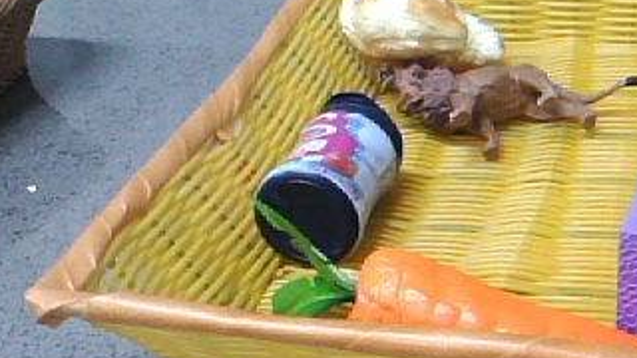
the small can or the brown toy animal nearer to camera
The small can.

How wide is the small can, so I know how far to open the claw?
1.7 in.

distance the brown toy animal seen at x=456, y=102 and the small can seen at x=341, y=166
4.1 in.

